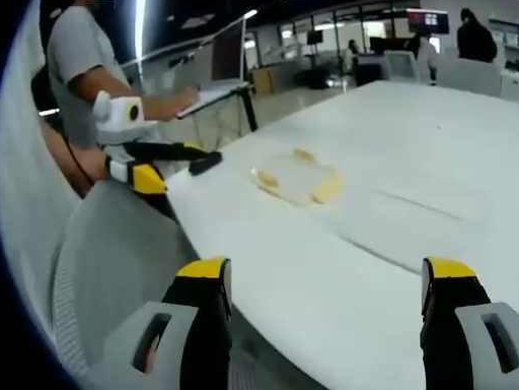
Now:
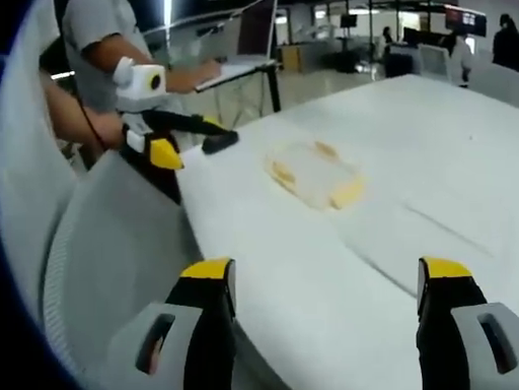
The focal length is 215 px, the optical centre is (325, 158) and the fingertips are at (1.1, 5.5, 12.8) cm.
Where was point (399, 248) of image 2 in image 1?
[382, 228]
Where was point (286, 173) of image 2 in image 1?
[270, 179]
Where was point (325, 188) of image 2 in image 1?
[307, 187]
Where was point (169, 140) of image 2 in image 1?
[152, 167]
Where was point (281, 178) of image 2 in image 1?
[266, 185]
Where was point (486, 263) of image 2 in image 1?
[468, 233]
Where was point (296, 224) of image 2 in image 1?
[284, 222]
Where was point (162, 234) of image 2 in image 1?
[162, 247]
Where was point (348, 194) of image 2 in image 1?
[329, 191]
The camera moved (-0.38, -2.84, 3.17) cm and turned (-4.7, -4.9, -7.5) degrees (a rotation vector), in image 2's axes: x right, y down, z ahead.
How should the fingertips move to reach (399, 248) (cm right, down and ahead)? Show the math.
Match in image 1: (382, 228)
Lens distortion: too large to triangulate
Depth: about 24.0 cm
Right of the camera: about 9.3 cm
Down from the camera: about 11.2 cm
Offset = (right, down, depth) - fingertips = (9.3, 11.2, 24.0) - (1.1, 5.5, 12.8) = (8.2, 5.7, 11.2) cm
Between the fingers? no
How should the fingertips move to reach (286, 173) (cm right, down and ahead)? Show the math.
Match in image 1: (270, 179)
Lens distortion: small
Without the rotation = (270, 179) rotated by (4.7, 4.9, 7.5) degrees = (288, 155)
Shift in y = 155 - 173 = -18 px
Pixels from centre = 155 - 158 = -3 px
Depth = (focal length * move down - pixels from centre * move ahead) / shift = (215 * (-2.84) - (-3) * 3.17) / (-18) = (-610.6 - (-9.51)) / (-18) = -601.09 / (-18) = 33.4 cm
Right of the camera = (x - centre x) * depth / focal length = (286 - 325) * 33.4 / 215 = -6.1 cm
Down from the camera = (y - centre y) * depth / focal length = (173 - 158) * 33.4 / 215 = 2.3 cm
Offset = (right, down, depth) - fingertips = (-6.1, 2.3, 33.4) - (1.1, 5.5, 12.8) = (-7.2, -3.2, 20.6) cm
Between the fingers? no
